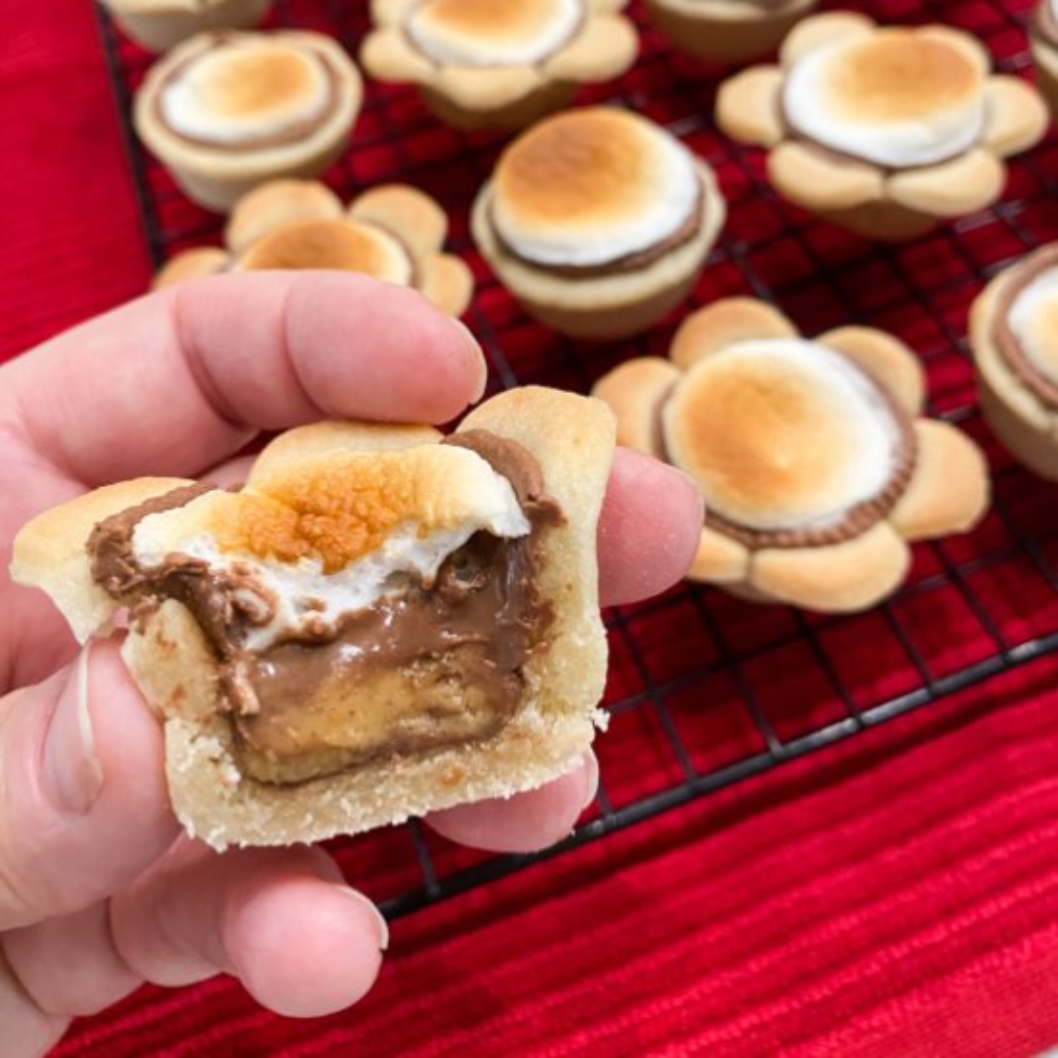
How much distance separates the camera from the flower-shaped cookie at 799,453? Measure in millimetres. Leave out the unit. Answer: 259
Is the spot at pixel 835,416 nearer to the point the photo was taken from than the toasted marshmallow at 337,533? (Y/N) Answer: N
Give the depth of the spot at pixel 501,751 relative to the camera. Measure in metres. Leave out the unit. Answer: 0.176
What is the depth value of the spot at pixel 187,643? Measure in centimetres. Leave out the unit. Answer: 16.9
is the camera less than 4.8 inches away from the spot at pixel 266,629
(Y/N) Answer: N
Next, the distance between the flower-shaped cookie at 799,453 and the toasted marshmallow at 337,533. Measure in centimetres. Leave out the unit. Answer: 10.6
